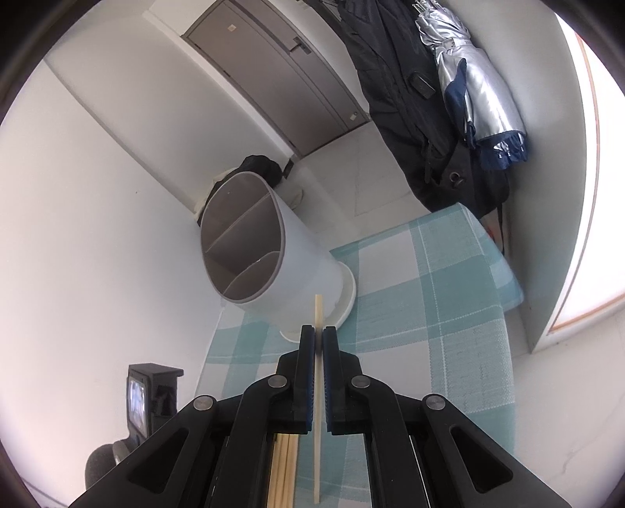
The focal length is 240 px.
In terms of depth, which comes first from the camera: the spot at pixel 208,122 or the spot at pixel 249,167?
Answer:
The spot at pixel 249,167.
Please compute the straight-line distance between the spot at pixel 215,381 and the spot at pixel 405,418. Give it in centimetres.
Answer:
35.7cm.
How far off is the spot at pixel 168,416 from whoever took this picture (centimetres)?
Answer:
13.8cm.
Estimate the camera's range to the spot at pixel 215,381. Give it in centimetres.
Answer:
33.2cm.
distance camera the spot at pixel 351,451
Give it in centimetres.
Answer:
16.4cm.
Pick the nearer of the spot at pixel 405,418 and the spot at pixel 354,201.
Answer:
The spot at pixel 405,418.
